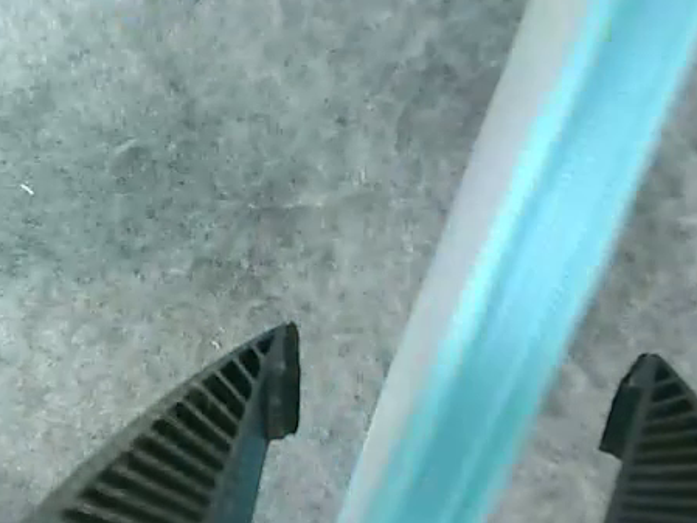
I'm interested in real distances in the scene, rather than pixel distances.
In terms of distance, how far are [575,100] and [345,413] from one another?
15.4 centimetres

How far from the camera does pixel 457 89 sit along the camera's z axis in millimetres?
224

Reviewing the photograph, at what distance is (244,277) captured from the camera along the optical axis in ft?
0.762

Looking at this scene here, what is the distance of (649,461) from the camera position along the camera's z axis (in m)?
0.098

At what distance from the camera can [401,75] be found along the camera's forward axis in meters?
0.222

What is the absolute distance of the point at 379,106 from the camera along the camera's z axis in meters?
0.224

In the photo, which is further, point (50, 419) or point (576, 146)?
point (50, 419)

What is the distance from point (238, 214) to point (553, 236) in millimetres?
128

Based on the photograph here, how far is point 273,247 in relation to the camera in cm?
23.1

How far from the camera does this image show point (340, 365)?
24.0 cm

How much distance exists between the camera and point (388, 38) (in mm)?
220

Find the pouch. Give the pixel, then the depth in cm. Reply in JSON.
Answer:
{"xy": [540, 179], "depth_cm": 12.0}

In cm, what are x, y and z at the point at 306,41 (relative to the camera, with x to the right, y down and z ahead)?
(-1.3, -6.9, 21.9)

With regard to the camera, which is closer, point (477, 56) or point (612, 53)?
point (612, 53)

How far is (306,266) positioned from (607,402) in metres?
0.116

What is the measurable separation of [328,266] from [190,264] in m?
0.045

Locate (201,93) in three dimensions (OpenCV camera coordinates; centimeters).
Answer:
(-4.7, -5.3, 22.0)
